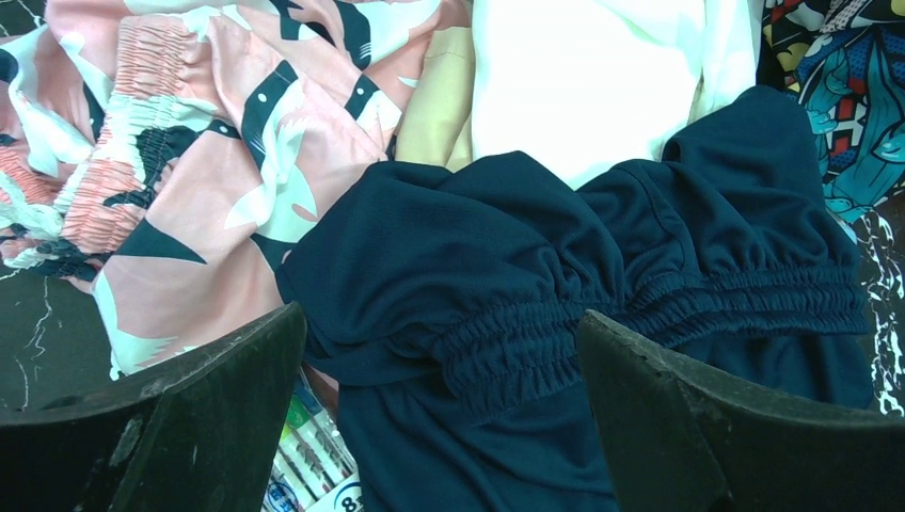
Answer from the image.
1. Which side of centre, right or left, is the only one the part of the white cloth seen at (592,69) is absent from?
A) right
B) left
B) left
2. Suppose a robot must pull the pink patterned garment seen at (199,114), not push it, so it lines up with the image centre. Which side of the pink patterned garment seen at (199,114) should the gripper hold, left or right?
A) left
B) right
B) right
